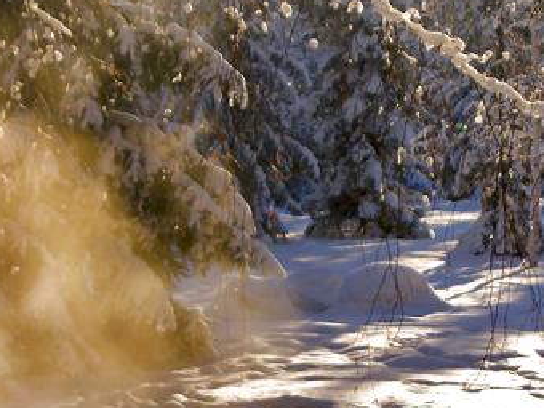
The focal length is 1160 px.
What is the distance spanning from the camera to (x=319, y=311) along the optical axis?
13.8 meters

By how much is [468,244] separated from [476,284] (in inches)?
227

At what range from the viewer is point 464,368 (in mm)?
10087

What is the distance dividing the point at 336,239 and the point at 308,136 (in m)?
4.73

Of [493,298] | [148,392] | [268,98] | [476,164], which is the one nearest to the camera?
[148,392]

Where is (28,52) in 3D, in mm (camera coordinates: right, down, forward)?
(-1935, -1216, 9504)

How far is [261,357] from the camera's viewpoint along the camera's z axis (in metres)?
10.8

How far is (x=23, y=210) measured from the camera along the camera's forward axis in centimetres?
971

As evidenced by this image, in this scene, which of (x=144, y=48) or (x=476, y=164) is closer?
(x=144, y=48)

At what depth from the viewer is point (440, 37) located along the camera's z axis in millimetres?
4971

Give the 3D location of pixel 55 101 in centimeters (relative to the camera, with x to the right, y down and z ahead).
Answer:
(-189, -90, 1041)

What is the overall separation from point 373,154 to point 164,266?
1607 cm

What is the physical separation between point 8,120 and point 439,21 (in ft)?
16.0

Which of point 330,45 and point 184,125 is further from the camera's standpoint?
point 330,45

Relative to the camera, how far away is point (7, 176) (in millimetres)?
9571

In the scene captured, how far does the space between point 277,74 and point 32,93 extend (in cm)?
1610

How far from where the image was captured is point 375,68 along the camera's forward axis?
26230mm

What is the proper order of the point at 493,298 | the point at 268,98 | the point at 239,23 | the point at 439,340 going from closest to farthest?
1. the point at 239,23
2. the point at 439,340
3. the point at 493,298
4. the point at 268,98

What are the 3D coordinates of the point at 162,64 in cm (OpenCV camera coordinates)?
(-99, -127, 1073)

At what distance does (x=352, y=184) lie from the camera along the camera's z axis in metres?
27.1

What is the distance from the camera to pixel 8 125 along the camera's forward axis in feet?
31.4

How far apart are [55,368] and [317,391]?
220 centimetres

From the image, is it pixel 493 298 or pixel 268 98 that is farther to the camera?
pixel 268 98
